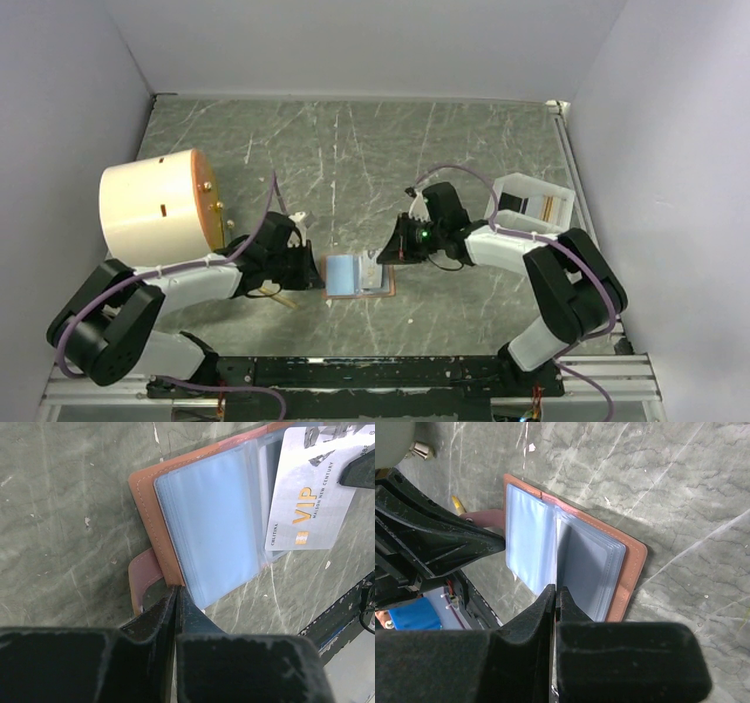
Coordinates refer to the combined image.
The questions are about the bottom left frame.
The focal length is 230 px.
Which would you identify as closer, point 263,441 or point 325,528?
point 263,441

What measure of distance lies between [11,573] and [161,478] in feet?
0.27

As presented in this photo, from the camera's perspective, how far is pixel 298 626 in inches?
10.68

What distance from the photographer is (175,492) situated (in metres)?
0.12

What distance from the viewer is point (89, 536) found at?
11.7 cm

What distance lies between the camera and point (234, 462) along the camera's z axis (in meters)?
0.14

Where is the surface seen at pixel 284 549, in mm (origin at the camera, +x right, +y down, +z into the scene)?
(77, -12, 181)

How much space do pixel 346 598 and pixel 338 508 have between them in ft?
0.73

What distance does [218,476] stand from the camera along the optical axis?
0.13 metres

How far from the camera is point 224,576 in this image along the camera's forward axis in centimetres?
16.3

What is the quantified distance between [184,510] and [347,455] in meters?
0.11

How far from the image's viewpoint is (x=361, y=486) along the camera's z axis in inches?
5.65

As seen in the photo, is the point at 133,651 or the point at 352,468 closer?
the point at 133,651

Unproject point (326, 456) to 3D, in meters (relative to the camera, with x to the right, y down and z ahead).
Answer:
(0.087, -0.067, 0.141)

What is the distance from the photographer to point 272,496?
15.9cm

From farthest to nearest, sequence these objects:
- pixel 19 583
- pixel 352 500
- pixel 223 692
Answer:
1. pixel 352 500
2. pixel 19 583
3. pixel 223 692

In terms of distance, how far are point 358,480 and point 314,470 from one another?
0.089ft
